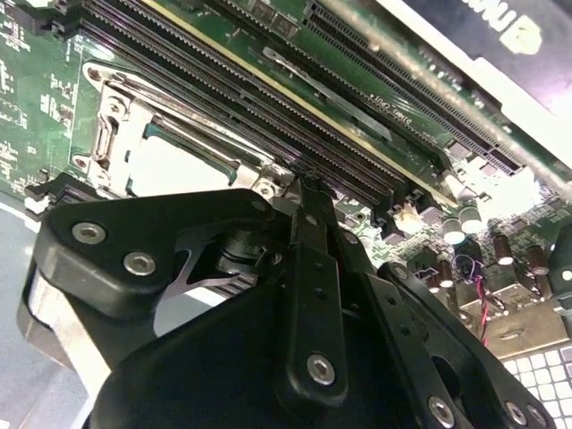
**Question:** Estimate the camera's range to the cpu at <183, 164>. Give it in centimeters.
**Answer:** 15

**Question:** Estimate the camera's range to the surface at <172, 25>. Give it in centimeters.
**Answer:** 12

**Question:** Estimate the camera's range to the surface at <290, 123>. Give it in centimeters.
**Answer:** 13

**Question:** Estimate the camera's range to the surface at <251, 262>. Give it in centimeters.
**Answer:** 11

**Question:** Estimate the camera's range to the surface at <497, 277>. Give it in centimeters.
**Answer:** 16

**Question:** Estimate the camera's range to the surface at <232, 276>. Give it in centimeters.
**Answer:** 11

